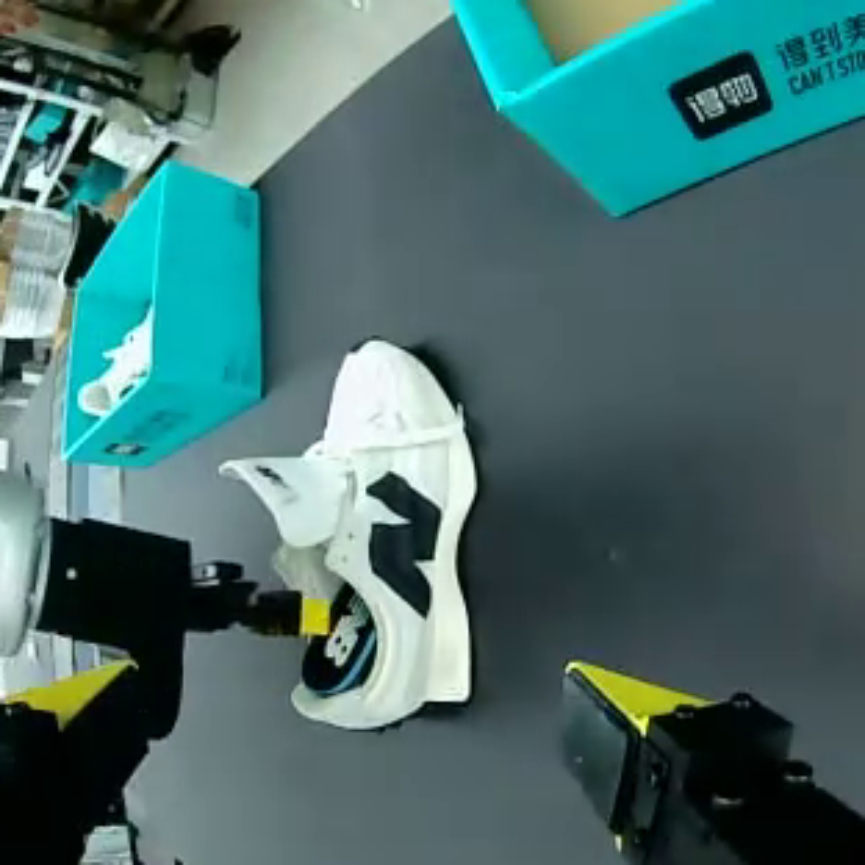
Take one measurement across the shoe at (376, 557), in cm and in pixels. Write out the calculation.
Actual size ≈ 23.6 cm
Endpoints: (330, 406), (422, 706)
Size in the image = sqrt((422 - 330)^2 + (706 - 406)^2) = 314 px
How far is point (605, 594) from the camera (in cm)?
33.5
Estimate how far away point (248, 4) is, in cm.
282.8
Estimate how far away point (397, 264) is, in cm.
50.2
